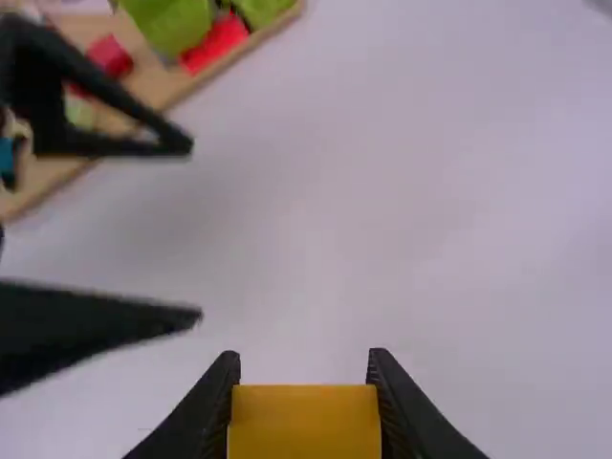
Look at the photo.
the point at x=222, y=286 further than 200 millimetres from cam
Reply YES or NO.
YES.
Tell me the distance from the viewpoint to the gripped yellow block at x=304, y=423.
~80 millimetres.
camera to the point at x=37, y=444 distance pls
~285 millimetres.
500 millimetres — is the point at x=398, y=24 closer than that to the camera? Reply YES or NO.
YES.
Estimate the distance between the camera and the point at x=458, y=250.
~276 millimetres.
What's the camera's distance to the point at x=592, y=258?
~258 millimetres.
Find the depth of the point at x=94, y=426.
~281 millimetres.
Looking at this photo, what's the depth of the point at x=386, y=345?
~264 millimetres.
